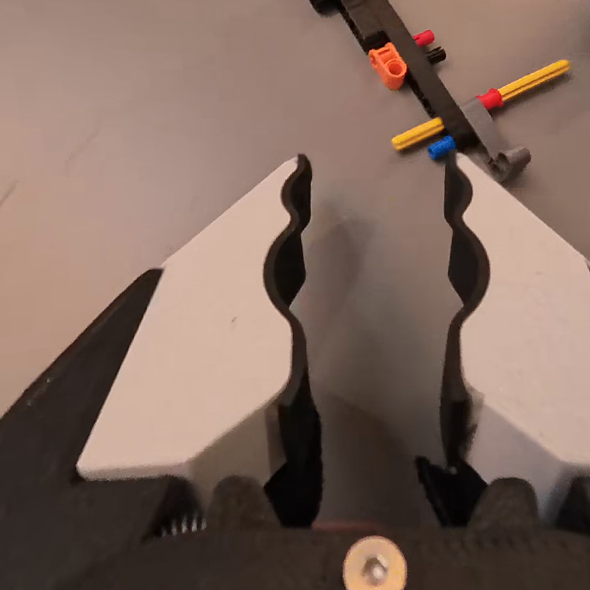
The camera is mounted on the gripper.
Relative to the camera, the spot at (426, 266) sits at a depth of 15.9 cm.
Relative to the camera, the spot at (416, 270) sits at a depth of 15.9 cm.
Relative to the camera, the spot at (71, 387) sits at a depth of 8.1 cm.
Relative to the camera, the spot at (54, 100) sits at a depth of 17.9 cm.
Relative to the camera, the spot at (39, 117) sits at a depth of 17.8 cm.
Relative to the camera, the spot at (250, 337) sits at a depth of 8.3 cm.
